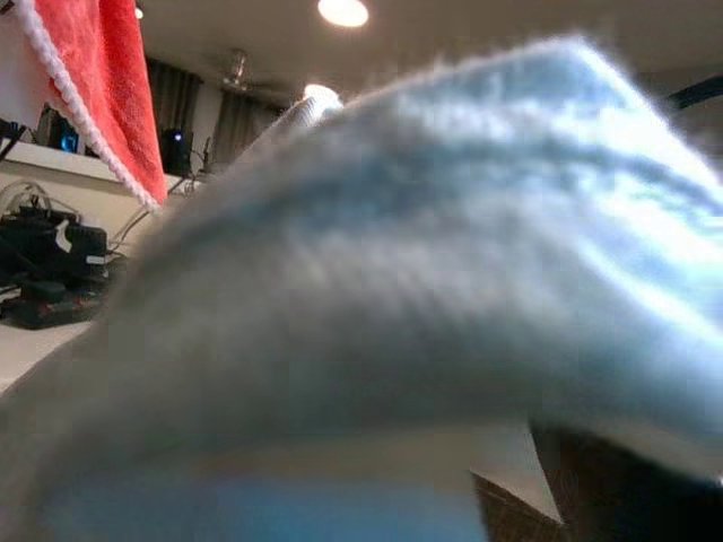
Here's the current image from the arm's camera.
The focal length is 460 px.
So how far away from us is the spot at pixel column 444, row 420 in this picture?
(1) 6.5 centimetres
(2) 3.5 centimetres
(1)
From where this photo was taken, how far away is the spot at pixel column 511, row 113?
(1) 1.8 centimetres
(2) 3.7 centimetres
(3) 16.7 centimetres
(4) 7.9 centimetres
(4)
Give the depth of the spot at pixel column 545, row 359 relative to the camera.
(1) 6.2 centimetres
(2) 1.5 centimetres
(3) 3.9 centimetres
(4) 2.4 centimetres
(1)
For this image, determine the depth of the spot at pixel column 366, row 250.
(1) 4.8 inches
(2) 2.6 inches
(2)
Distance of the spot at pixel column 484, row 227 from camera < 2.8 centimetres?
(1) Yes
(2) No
(2)
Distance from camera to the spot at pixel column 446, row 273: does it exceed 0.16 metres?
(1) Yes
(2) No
(2)
